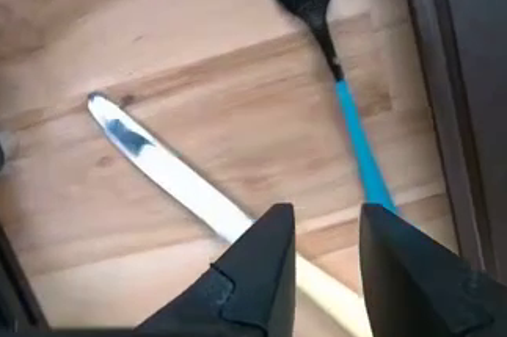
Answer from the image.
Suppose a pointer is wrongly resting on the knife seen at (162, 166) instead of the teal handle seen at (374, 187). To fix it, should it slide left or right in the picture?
right

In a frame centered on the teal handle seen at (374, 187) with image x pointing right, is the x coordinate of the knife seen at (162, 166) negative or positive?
negative

